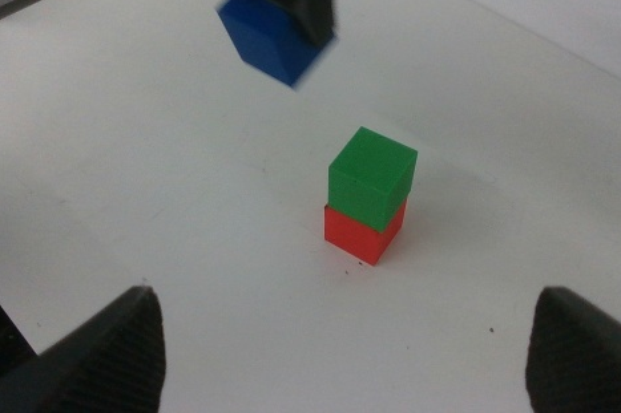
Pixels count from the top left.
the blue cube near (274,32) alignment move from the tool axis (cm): left 3.0, up 2.9
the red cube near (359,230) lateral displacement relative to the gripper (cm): right 3.1
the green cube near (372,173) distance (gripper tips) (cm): 32.4
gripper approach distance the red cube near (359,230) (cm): 33.4
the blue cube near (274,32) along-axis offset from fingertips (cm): 26.5
